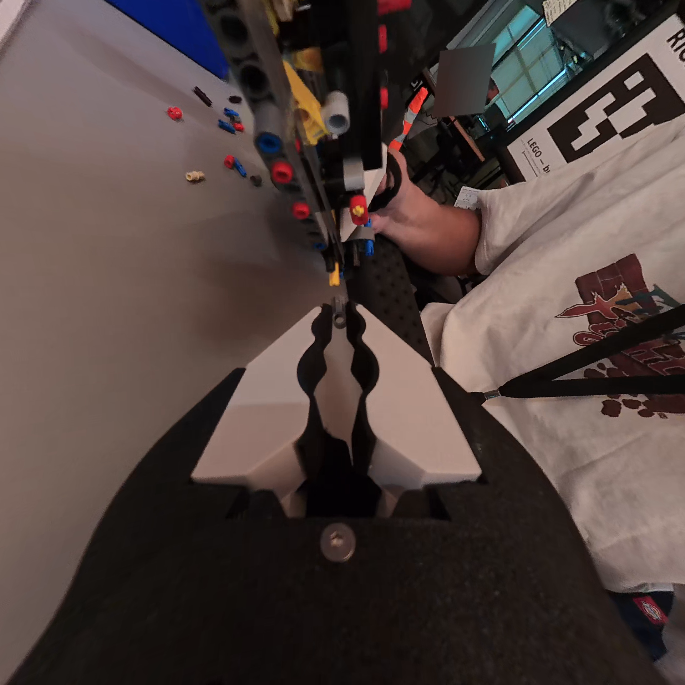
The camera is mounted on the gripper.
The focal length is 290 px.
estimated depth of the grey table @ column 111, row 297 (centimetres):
14.7
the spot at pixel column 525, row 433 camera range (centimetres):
27.8
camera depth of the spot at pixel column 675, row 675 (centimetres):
17.9
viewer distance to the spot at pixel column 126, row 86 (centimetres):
21.4
